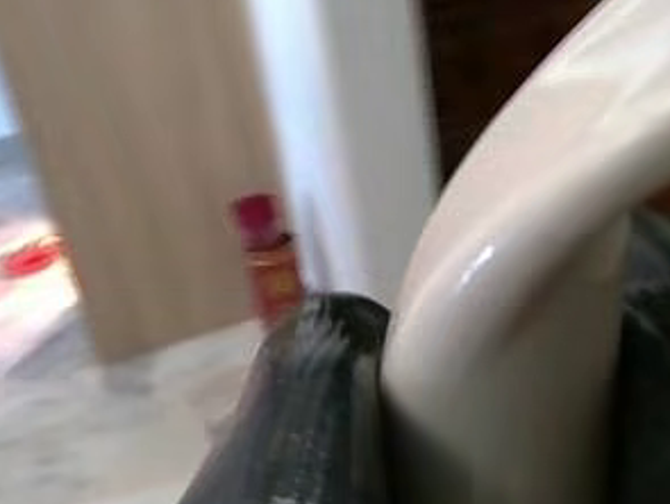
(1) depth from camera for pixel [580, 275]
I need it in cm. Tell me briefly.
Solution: Pixel [580, 275] sits about 6.3 cm away.
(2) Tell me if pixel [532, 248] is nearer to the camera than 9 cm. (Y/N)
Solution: Y
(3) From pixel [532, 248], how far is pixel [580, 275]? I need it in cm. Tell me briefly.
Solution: 0.4 cm or so.
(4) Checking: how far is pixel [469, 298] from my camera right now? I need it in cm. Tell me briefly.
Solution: About 6.4 cm.
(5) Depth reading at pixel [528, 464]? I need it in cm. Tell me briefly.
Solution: Roughly 6.9 cm from the viewpoint.
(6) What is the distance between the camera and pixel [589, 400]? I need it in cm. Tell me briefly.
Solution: Estimated at 6.7 cm.
